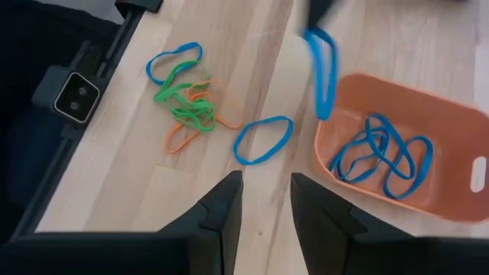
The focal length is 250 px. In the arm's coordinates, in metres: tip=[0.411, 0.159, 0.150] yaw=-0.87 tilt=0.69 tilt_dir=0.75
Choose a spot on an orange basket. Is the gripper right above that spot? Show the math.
Orange basket: at (422, 114)
Where the gripper would land: (261, 206)
Error right in the picture ≈ 0.162 m
Error up in the picture ≈ 0.087 m
Picture right, in the arm's axes = (cos(yaw), sin(yaw)) = (cos(-0.87), sin(-0.87)) = (0.645, -0.764)
Picture up, in the arm's axes = (-sin(yaw), cos(yaw)) = (0.764, 0.645)
Move = error right × picture right + error up × picture up = 0.162 × (0.645, -0.764) + 0.087 × (0.764, 0.645) = (0.171, -0.068) m
New position = tip + move = (0.411, 0.159) + (0.171, -0.068) = (0.582, 0.091) m
Length of the move = √(0.171² + (-0.068)²) = 0.184 m
Lined up (within 0.02 m)? 0.184 ≥ 0.02, so no
